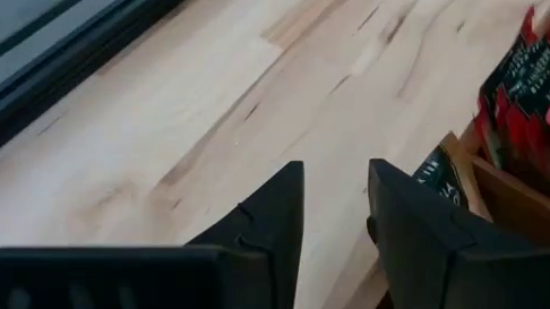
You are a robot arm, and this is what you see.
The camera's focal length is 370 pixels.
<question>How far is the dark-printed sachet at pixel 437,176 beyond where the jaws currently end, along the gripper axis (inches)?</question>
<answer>0.3 in forward.</answer>
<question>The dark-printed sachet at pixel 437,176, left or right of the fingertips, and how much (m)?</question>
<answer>About 0.032 m to the right, I think.</answer>
